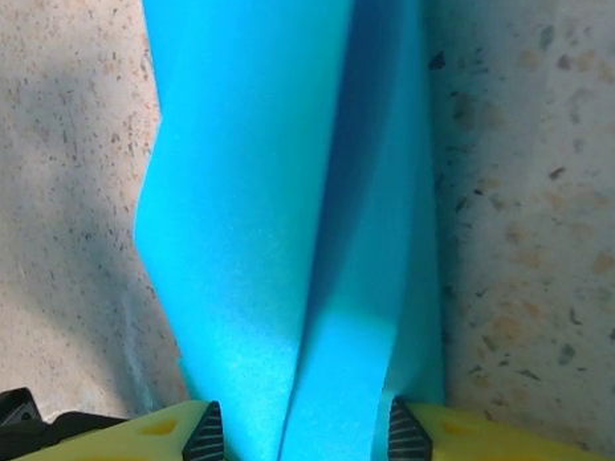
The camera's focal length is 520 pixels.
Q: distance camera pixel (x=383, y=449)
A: 10.3 cm
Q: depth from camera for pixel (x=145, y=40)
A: 13.6 cm
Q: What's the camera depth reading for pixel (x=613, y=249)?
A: 6.7 cm
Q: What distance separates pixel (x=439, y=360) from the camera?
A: 9.1 cm
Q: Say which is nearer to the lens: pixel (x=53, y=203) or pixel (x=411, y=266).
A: pixel (x=411, y=266)
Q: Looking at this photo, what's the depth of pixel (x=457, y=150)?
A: 7.9 cm
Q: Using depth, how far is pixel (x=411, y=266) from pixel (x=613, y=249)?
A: 2.9 cm
